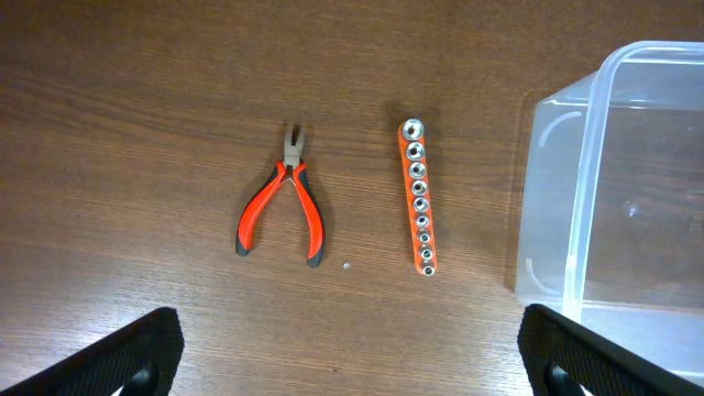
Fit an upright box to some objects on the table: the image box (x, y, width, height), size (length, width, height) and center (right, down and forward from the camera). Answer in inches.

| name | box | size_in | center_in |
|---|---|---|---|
| orange socket set | [398, 119, 39, 157] | [4.7, 0.7, 0.8] | [2.0, 0.0, 10.9] |

